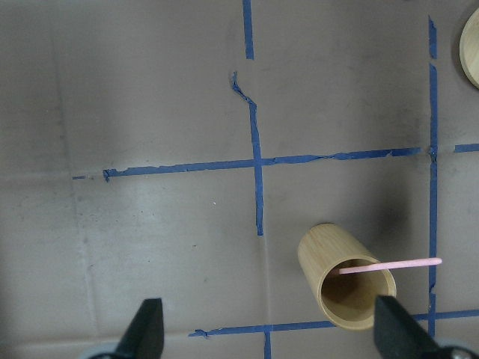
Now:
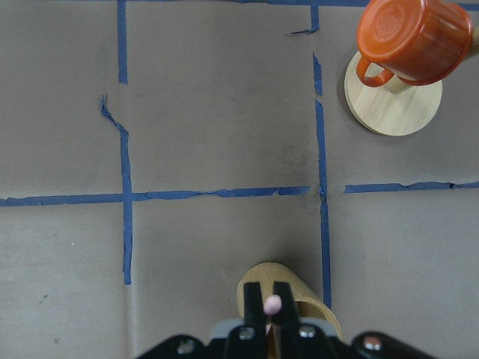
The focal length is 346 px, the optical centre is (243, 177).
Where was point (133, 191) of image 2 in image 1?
[262, 156]
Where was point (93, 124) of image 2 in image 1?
[226, 99]
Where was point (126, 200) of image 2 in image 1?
[257, 165]
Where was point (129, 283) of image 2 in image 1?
[261, 234]
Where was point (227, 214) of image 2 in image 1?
[344, 175]
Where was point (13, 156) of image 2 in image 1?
[160, 130]
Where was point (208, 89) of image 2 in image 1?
[327, 59]
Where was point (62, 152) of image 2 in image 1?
[201, 125]
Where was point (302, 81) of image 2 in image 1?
[417, 46]
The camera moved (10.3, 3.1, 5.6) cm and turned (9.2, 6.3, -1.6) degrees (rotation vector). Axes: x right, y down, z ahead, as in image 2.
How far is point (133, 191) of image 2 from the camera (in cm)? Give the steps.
Match in image 1: (262, 156)
Lens distortion: small
With the camera's turn undone = (262, 156) rotated by (-9.2, -6.3, 1.6) degrees = (224, 212)
Parallax in x = 224 - 133 = 91 px
Pixels from centre = 224 - 243 = -19 px
Depth = (focal length × move right - pixels from centre × move ahead) / parallax = (346 × 10.3 - (-19) × 5.6) / 91 = (3563.8 - (-106.4)) / 91 = 3670.2 / 91 = 40.3 cm
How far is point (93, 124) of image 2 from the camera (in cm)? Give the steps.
Match in image 1: (226, 99)
Lens distortion: small
With the camera's turn undone = (226, 99) rotated by (-9.2, -6.3, 1.6) degrees = (190, 154)
Parallax in x = 190 - 93 = 97 px
Pixels from centre = 190 - 243 = -53 px
Depth = (focal length × move right - pixels from centre × move ahead) / parallax = (346 × 10.3 - (-53) × 5.6) / 97 = (3563.8 - (-296.8)) / 97 = 3860.6 / 97 = 39.8 cm
